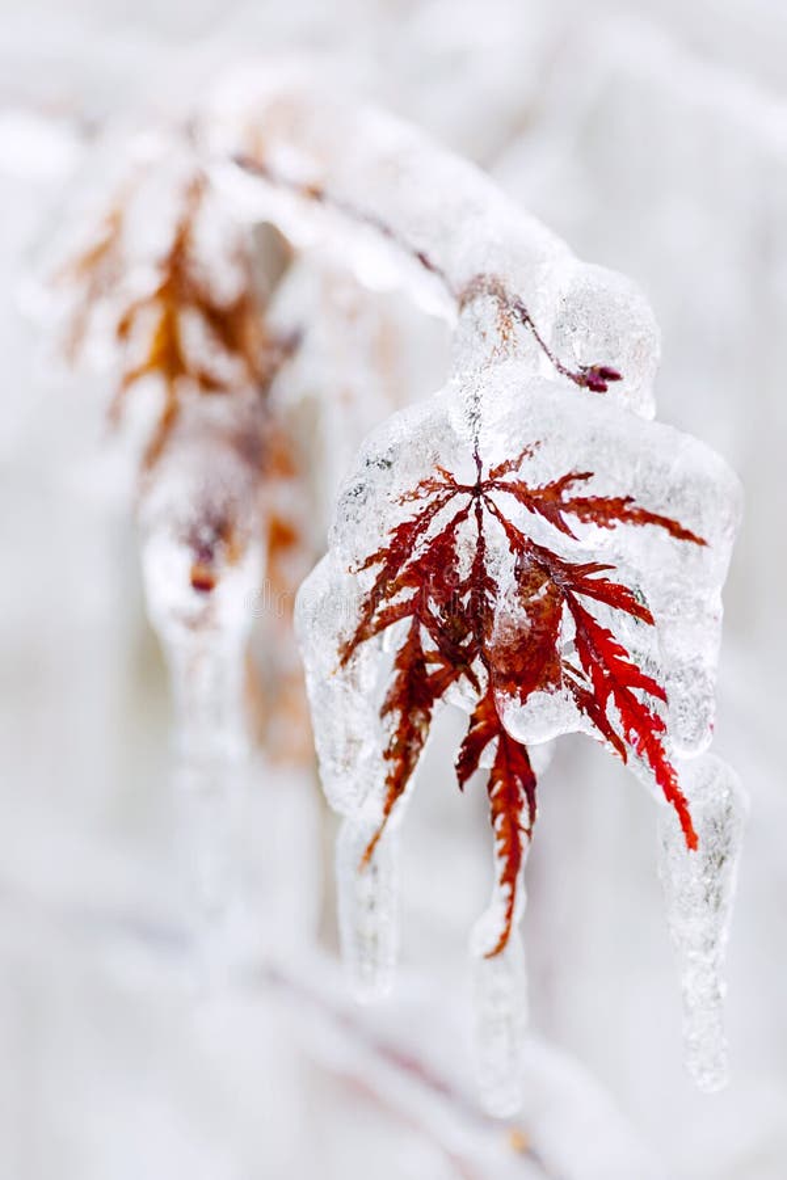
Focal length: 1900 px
The red maple leaf near x=510, y=648 vs the surface at x=316, y=146, which is nearer the lens? the red maple leaf near x=510, y=648
Distance between the red maple leaf near x=510, y=648 and the surface at x=731, y=822 please 1.8 in
Which of the surface at x=231, y=143 and the surface at x=731, y=822 is at the greater distance from the camera? the surface at x=231, y=143
What distance separates the surface at x=468, y=505 from the camera? 9.8 in
